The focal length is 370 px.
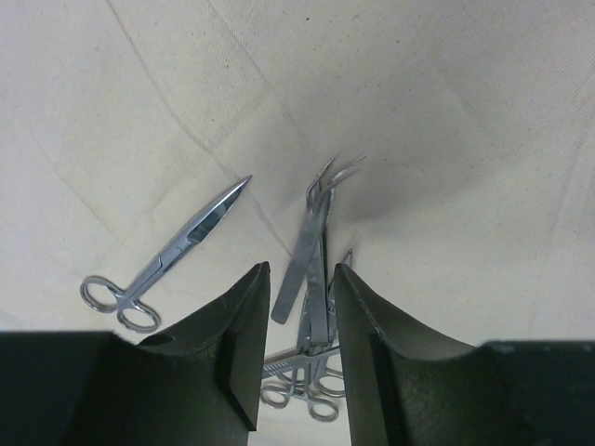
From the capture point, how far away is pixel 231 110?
0.141 m

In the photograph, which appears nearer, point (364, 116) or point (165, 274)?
point (364, 116)

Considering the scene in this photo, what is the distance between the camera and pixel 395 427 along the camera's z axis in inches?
2.50

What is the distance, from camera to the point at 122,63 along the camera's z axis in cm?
13.8

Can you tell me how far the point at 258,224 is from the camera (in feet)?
0.567

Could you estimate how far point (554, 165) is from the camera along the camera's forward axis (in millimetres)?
129

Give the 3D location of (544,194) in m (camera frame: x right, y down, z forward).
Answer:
(0.090, -0.013, 0.136)

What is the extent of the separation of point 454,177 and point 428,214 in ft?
0.063

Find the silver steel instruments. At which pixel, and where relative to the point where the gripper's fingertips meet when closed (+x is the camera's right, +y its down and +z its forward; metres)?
(316, 233), offset (0.007, -0.016, 0.019)

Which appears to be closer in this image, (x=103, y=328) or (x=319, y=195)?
(x=319, y=195)

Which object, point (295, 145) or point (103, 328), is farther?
point (103, 328)

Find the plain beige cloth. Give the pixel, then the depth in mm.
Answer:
(140, 111), 149 mm

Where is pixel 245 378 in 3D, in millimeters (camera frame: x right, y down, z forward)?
(-15, 39, 94)

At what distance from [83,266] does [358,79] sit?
0.193m

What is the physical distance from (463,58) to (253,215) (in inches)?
4.09

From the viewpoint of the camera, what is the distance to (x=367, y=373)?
0.076 m

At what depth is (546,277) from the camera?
0.518 ft

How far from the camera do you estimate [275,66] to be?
0.128 metres

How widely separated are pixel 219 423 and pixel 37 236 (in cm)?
20.1
